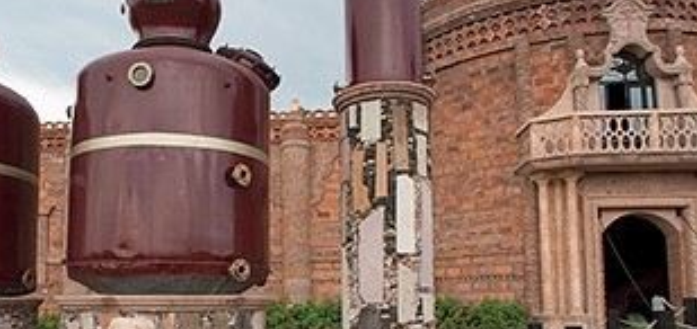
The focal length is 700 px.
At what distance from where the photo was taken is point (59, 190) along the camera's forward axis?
16858mm

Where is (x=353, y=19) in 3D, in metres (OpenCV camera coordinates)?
(0.02, -1.09, 5.30)

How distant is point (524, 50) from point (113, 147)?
10663mm

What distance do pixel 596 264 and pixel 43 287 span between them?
40.8ft

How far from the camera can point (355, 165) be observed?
17.1 ft

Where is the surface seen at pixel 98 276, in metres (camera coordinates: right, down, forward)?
(-1.78, 0.79, 4.76)

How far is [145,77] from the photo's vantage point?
4833 mm

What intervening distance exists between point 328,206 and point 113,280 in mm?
11766

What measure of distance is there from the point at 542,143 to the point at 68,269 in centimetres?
980

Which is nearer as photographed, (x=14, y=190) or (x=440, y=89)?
(x=14, y=190)

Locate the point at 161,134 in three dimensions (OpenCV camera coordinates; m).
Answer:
(-1.34, -0.22, 4.83)

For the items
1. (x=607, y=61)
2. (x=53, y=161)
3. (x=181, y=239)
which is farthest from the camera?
(x=53, y=161)

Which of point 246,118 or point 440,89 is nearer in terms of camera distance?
point 246,118

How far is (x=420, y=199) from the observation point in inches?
201

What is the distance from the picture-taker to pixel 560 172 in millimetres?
12931

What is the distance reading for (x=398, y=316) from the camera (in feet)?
16.1

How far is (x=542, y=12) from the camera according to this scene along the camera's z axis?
14073 mm

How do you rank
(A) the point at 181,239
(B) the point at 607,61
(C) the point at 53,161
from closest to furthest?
(A) the point at 181,239
(B) the point at 607,61
(C) the point at 53,161

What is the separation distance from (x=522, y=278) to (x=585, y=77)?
388 centimetres

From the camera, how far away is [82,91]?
5.12 meters

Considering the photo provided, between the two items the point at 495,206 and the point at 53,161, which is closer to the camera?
the point at 495,206

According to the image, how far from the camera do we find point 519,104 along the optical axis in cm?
1393

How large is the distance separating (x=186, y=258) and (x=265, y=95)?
62.6 inches
